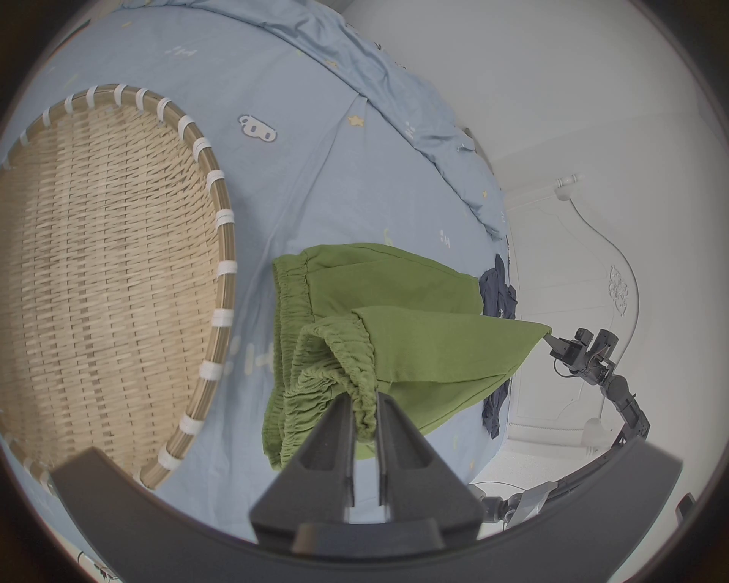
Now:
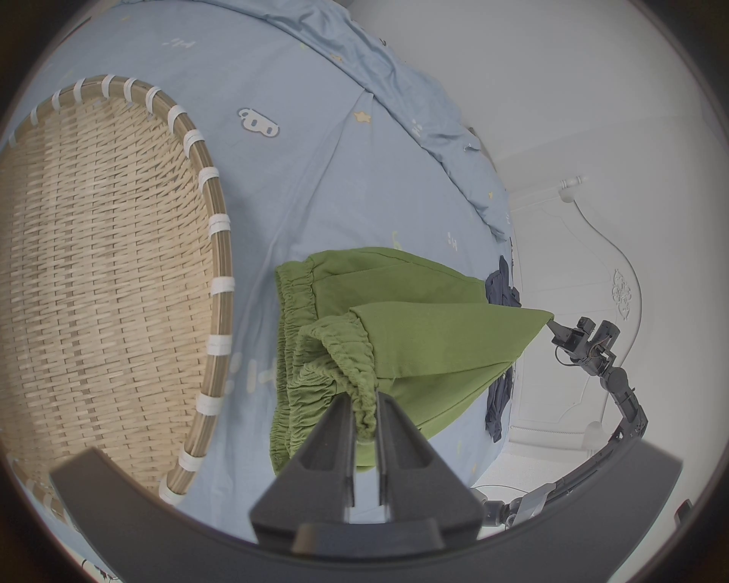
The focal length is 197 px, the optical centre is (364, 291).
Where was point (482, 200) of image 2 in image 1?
[476, 200]
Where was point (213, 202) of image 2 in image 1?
[220, 200]
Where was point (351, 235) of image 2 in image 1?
[343, 232]
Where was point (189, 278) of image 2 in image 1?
[196, 267]
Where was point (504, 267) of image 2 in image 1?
[499, 265]
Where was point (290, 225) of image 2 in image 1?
[286, 222]
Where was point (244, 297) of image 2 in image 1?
[244, 286]
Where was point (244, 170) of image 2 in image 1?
[245, 172]
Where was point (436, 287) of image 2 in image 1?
[428, 282]
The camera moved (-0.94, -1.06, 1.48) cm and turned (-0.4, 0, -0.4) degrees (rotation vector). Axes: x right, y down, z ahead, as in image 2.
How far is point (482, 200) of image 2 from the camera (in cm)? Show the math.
In image 1: (476, 200)
Lens distortion: too large to triangulate
Depth by eye: about 55.5 cm
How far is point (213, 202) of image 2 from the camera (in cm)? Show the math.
In image 1: (220, 200)
Lens distortion: too large to triangulate
Depth by eye: about 7.3 cm
